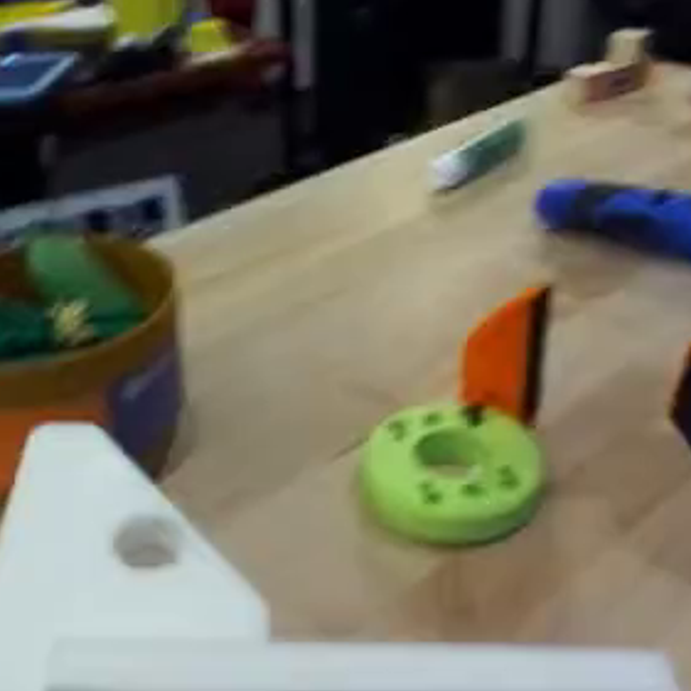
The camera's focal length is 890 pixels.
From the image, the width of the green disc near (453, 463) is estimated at 3.4 inches.
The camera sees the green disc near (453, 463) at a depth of 18.3 inches.
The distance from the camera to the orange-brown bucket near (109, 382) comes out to 16.6 inches.
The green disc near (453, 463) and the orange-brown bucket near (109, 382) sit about 7.2 inches from each other.
